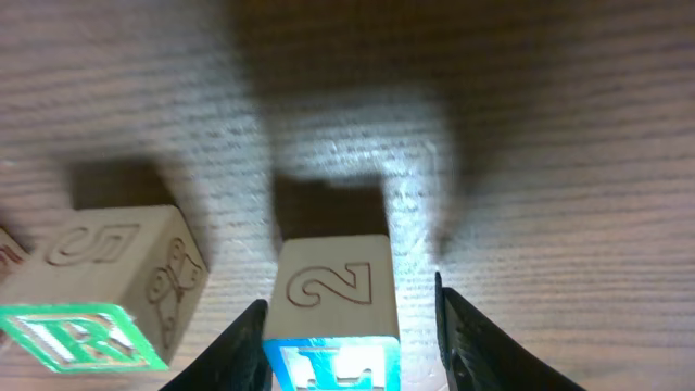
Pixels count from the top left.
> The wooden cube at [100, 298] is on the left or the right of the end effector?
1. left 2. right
1
